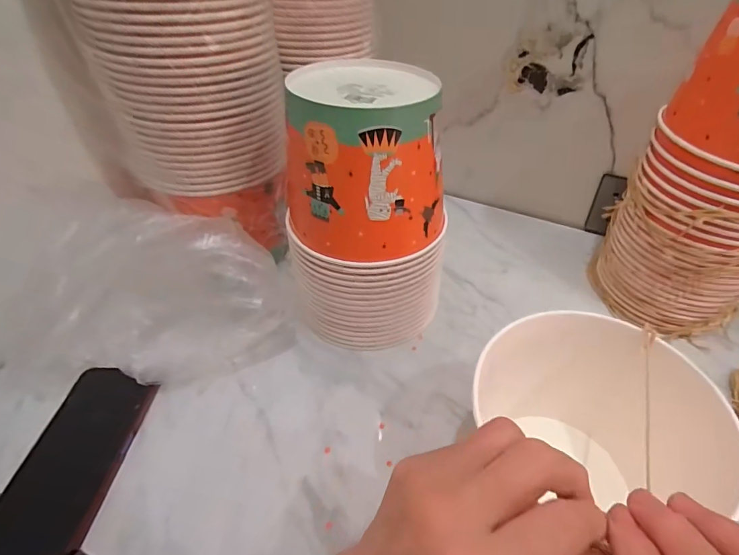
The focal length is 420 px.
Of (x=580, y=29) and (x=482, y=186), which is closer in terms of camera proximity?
(x=580, y=29)

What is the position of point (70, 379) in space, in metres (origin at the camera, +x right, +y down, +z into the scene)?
(-0.286, 0.099, 0.444)

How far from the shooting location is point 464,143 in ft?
2.004

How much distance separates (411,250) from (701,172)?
0.915 ft

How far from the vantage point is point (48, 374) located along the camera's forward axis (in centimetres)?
42.3

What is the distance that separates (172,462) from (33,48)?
1.279 ft

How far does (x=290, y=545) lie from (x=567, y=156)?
0.552 metres

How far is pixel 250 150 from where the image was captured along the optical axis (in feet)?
1.496

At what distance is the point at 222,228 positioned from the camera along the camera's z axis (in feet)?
1.378

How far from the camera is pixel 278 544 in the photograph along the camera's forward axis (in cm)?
33.2

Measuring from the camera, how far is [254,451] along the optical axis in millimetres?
385

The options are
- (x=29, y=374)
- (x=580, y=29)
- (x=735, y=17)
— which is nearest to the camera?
(x=735, y=17)

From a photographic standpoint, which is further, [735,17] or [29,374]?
[29,374]

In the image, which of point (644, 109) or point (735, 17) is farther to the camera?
point (644, 109)

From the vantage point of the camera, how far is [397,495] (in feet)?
0.662

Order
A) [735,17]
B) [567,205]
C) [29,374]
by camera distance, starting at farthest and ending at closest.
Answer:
[567,205]
[29,374]
[735,17]

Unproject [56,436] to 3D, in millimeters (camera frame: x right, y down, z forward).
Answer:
(-280, 144, 418)

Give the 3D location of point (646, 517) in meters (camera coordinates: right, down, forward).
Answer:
(0.119, 0.103, 0.170)

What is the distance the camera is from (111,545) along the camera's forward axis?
33.9 cm

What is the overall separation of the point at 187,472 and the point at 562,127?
57.6 centimetres

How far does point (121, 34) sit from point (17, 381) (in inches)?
12.58

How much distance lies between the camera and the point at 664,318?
449mm

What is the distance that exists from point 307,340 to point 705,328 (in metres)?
0.446
